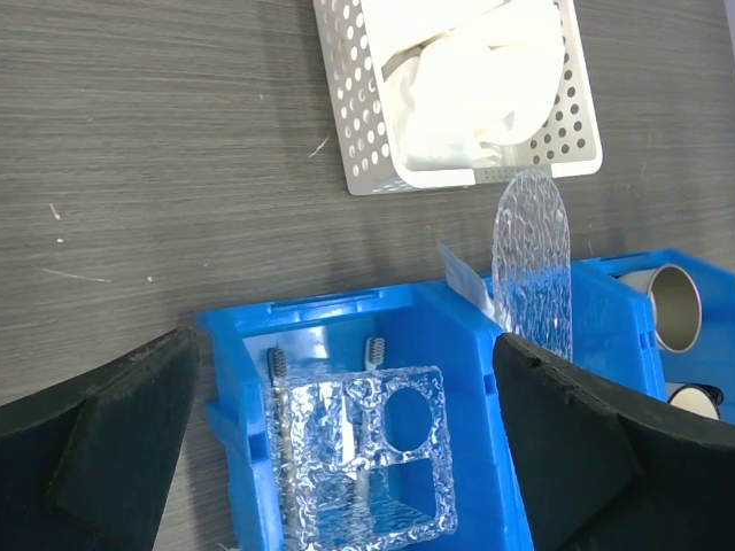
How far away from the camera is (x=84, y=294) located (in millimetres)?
295

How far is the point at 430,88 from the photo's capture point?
14.11 inches

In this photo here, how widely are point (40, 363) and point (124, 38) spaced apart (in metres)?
0.214

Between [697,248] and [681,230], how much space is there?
3.7cm

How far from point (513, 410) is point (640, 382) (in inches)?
11.53

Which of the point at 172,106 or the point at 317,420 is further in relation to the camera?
the point at 172,106

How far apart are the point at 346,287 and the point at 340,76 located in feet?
0.514

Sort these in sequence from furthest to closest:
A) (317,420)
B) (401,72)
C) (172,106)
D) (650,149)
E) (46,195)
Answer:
1. (650,149)
2. (401,72)
3. (172,106)
4. (46,195)
5. (317,420)

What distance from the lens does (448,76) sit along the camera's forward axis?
14.25 inches

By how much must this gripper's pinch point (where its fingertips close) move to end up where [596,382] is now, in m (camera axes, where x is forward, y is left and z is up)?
(-0.050, -0.053, -0.003)

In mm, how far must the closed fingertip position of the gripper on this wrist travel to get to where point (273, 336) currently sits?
208

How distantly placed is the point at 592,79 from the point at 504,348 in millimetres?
525

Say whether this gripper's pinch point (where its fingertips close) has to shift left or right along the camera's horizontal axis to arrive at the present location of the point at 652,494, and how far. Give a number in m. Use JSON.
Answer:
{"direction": "right", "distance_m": 0.048}

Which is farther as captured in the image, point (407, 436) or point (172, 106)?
point (172, 106)

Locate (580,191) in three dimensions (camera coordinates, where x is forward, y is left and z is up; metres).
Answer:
(0.526, -0.223, 0.088)

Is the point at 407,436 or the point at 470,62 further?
the point at 470,62

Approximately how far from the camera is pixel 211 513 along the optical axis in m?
0.317

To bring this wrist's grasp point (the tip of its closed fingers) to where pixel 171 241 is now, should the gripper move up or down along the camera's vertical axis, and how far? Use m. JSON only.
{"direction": "up", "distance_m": 0.041}

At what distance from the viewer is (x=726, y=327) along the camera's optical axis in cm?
45.2

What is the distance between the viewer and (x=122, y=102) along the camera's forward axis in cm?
31.7

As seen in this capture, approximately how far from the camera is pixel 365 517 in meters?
0.285

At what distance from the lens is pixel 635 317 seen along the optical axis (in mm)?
370

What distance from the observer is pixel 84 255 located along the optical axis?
0.975 ft

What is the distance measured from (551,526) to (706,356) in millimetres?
452

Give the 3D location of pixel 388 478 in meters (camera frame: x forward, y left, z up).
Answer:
(0.321, -0.014, -0.132)

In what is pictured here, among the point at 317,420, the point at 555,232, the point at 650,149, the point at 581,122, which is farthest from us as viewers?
the point at 650,149

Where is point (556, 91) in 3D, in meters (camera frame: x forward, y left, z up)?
(0.424, -0.160, 0.156)
